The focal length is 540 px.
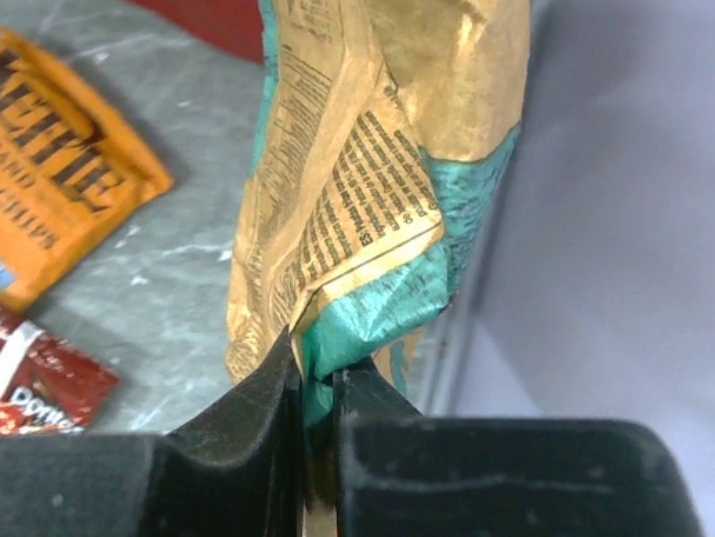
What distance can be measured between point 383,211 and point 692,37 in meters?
0.331

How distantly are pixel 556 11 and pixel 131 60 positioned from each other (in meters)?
0.410

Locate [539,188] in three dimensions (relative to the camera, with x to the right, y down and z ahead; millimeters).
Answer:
(160, -71, 480)

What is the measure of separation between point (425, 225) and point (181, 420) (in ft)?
1.314

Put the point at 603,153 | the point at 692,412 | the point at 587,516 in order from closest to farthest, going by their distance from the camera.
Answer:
the point at 587,516 → the point at 692,412 → the point at 603,153

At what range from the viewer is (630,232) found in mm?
347

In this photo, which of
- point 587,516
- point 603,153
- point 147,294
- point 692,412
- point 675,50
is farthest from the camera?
point 147,294

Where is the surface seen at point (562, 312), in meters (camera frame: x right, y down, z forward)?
(0.150, 0.032, 0.398)

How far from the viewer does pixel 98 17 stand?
452 millimetres

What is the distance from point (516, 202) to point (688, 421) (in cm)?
28.5

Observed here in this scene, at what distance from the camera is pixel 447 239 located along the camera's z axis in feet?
0.336

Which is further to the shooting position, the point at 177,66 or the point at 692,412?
the point at 177,66

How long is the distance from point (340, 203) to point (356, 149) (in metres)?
0.013

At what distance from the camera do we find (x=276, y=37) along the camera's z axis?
176 mm

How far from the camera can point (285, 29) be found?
0.169 metres

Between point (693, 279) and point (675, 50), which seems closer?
point (693, 279)

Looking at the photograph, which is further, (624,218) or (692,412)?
(624,218)

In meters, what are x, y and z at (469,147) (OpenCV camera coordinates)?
(0.020, -0.022, 0.097)

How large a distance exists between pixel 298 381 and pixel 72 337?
39.8 centimetres

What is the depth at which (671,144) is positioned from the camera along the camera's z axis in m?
0.331

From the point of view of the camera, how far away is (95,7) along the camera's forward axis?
452mm

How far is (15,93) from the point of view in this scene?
1.322ft

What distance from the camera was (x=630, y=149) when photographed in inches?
14.56
